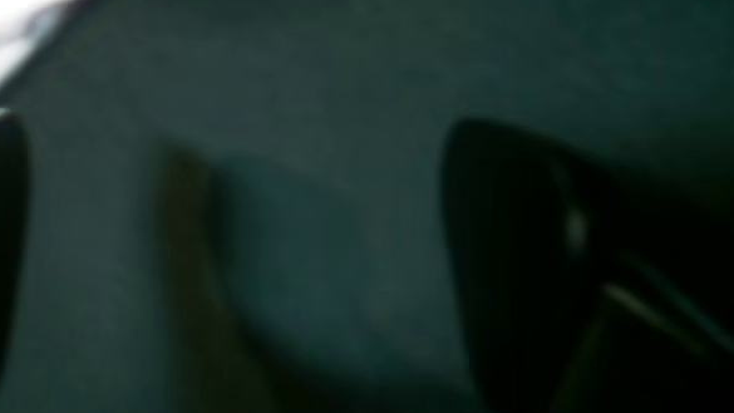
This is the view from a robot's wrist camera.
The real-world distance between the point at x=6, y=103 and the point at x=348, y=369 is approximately 114 mm.
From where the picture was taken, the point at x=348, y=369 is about 138 mm away.
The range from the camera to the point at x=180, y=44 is 141 mm.
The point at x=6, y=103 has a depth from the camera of 169 mm.
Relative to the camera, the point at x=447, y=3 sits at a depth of 116 mm.
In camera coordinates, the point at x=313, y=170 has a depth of 133 mm.
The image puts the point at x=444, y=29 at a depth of 117 mm.
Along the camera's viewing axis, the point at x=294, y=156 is 134 mm out.
